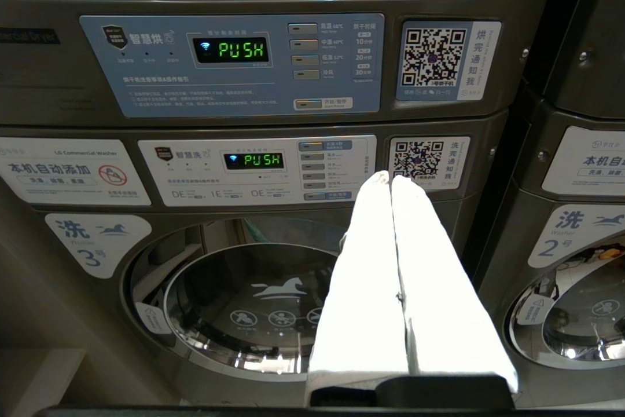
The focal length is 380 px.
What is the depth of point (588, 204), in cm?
56.5
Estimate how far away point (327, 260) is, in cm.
64.8
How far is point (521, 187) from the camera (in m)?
0.577
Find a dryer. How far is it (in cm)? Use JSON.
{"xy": [204, 120], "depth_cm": 42.9}
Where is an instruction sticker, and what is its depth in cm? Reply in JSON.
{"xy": [610, 163], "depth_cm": 51.1}
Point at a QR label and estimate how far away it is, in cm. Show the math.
Location: (433, 47)
Edge pixels: (403, 57), (461, 57)
Size in pixels = 461 - 403 = 58 px
Physical size ~ 6.3 cm
Depth = focal length * physical size / size in pixels = 380 * 6.3 / 58 = 41.3 cm
